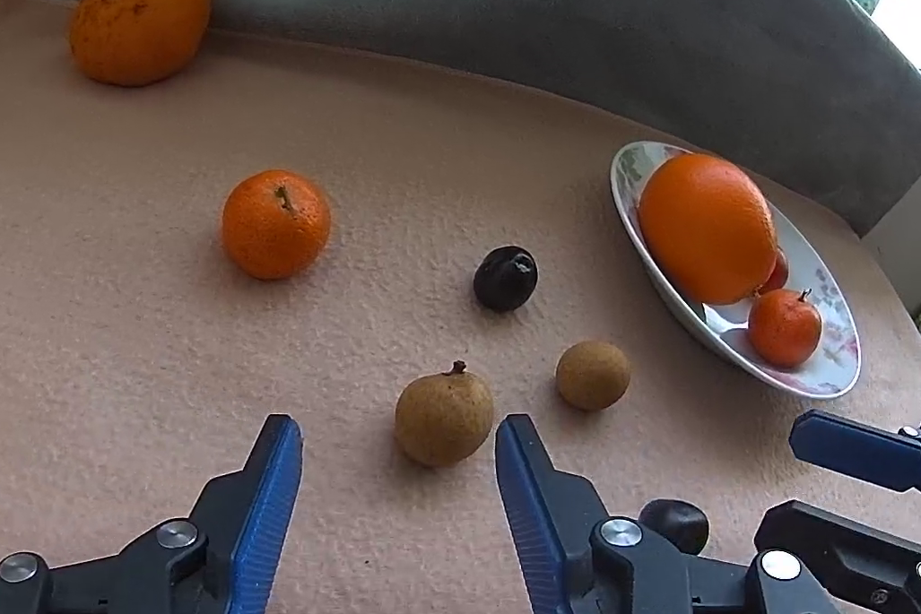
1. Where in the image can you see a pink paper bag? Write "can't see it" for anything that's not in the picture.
can't see it
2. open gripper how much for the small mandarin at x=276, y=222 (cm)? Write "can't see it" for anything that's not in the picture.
Best guess: 3.7cm.
